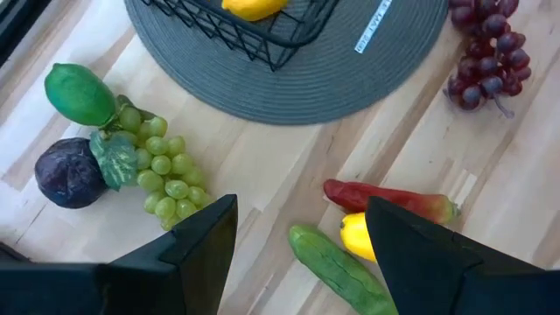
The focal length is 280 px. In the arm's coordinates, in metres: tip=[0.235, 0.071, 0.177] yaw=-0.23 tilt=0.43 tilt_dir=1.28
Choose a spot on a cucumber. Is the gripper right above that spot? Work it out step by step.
Cucumber: pixel (337, 271)
Where the gripper would land: (287, 192)
Offset right in the image ≈ 0.046 m
Offset up in the image ≈ -0.073 m
Image right, in the arm's axes = (cos(yaw), sin(yaw)) = (cos(-0.23), sin(-0.23)) = (0.974, -0.228)
Image up, in the arm's axes = (-sin(yaw), cos(yaw)) = (0.228, 0.974)
Move = offset right × image right + offset up × image up = 0.046 × (0.974, -0.228) + (-0.073) × (0.228, 0.974) = (0.028, -0.082) m
Goal = tip + move = (0.235, 0.071) + (0.028, -0.082) = (0.263, -0.011) m
Distance to move = √(0.028² + (-0.082)²) = 0.087 m
Lined up (within 0.02 m)? 0.087 ≥ 0.02, so no
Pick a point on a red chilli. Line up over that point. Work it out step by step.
Red chilli: pixel (409, 200)
Where the gripper would land: (287, 192)
Offset right in the image ≈ 0.118 m
Offset up in the image ≈ -0.007 m
Image right, in the arm's axes = (cos(yaw), sin(yaw)) = (cos(-0.23), sin(-0.23)) = (0.974, -0.228)
Image up, in the arm's axes = (-sin(yaw), cos(yaw)) = (0.228, 0.974)
Move = offset right × image right + offset up × image up = 0.118 × (0.974, -0.228) + (-0.007) × (0.228, 0.974) = (0.113, -0.034) m
Goal = tip + move = (0.235, 0.071) + (0.113, -0.034) = (0.348, 0.037) m
Distance to move = √(0.113² + (-0.034)²) = 0.118 m
Lined up before the move (within 0.02 m)? 0.118 ≥ 0.02, so no
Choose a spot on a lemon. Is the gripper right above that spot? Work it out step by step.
Lemon: pixel (355, 236)
Where the gripper would land: (287, 192)
Offset right in the image ≈ 0.063 m
Offset up in the image ≈ -0.040 m
Image right, in the arm's axes = (cos(yaw), sin(yaw)) = (cos(-0.23), sin(-0.23)) = (0.974, -0.228)
Image up, in the arm's axes = (-sin(yaw), cos(yaw)) = (0.228, 0.974)
Move = offset right × image right + offset up × image up = 0.063 × (0.974, -0.228) + (-0.040) × (0.228, 0.974) = (0.052, -0.053) m
Goal = tip + move = (0.235, 0.071) + (0.052, -0.053) = (0.287, 0.018) m
Distance to move = √(0.052² + (-0.053)²) = 0.074 m
Lined up (within 0.02 m)? 0.074 ≥ 0.02, so no
